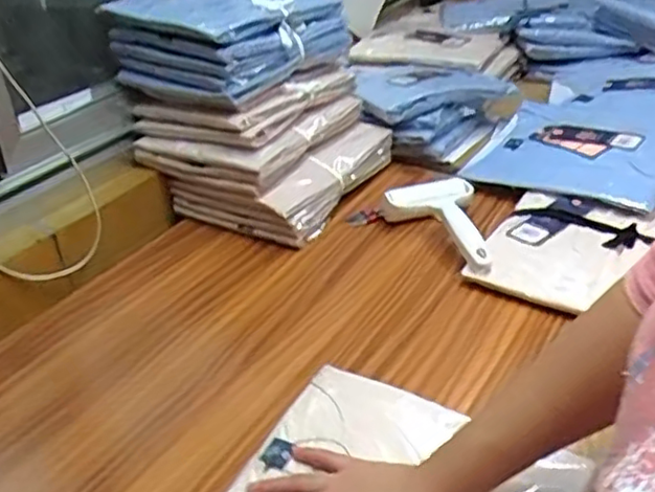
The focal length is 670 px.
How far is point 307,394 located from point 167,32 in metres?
0.48

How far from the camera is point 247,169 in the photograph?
843 millimetres

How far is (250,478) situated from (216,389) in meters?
0.13

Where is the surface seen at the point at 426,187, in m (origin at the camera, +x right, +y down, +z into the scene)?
(0.133, -0.078, 0.909)

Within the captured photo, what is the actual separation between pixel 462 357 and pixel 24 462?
424mm

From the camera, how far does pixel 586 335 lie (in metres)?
0.45

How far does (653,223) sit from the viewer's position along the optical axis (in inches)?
31.89

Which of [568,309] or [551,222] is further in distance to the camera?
[551,222]

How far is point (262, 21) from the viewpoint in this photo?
33.70 inches

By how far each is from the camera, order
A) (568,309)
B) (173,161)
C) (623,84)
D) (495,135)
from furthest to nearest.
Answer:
(623,84), (495,135), (173,161), (568,309)

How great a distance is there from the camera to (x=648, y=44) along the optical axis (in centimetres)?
124.5

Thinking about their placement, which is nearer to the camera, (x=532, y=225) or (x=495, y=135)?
(x=532, y=225)

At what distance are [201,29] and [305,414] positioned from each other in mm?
490

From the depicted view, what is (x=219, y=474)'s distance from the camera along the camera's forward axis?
0.57 m

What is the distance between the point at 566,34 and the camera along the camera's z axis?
127.2 cm

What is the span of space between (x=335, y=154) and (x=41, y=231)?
39.9 cm

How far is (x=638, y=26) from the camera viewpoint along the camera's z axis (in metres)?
1.28

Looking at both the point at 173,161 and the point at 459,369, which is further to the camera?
the point at 173,161

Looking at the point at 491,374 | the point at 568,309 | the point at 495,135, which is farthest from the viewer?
the point at 495,135

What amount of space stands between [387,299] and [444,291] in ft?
0.22

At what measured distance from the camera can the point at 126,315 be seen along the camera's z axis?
775 mm

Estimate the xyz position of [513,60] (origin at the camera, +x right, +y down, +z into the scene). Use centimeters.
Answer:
(35.6, -35.6, 129.0)

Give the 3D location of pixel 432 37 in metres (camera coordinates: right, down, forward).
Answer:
(0.203, -0.403, 1.299)
